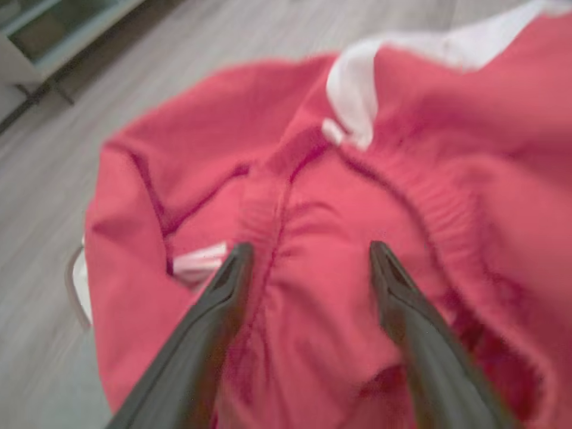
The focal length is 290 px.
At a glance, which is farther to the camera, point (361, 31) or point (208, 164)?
point (361, 31)

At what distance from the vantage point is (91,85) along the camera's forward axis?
169.5 centimetres

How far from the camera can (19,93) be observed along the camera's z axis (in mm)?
1501

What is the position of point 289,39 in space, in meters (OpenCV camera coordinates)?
(0.017, -0.811, 1.370)

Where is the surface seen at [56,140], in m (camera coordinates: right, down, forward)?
(-1.046, -0.336, 1.398)

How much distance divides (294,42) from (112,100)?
36.52 inches

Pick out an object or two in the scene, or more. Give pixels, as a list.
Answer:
- garment (465, 149)

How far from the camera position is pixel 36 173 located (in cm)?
127.3

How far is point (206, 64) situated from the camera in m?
1.457

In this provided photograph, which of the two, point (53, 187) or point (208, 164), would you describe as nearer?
point (208, 164)

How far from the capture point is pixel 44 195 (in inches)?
45.60

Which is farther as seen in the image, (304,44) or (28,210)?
(304,44)

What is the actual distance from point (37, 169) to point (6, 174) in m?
0.189

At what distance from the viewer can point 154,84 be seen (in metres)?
1.485

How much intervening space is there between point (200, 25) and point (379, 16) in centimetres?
112.9

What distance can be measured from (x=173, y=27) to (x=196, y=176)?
2.211 metres

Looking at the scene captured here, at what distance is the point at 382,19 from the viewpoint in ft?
4.088

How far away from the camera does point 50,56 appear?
1.421 metres
